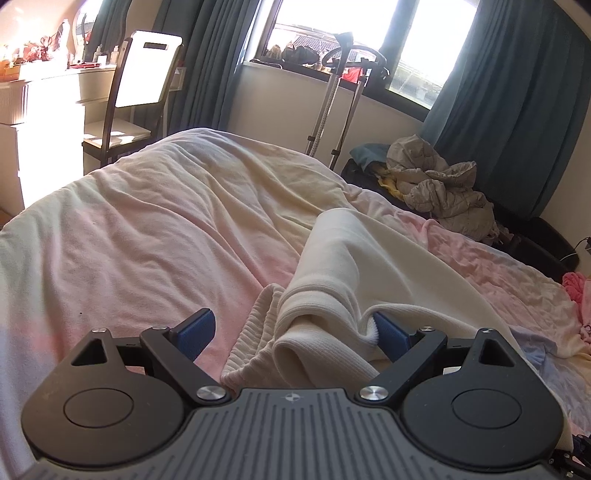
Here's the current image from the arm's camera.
metal stand (x, y): column 352, row 107
the point at column 183, row 256 depth from viewpoint (mm): 231
range to the chair (mm): 891
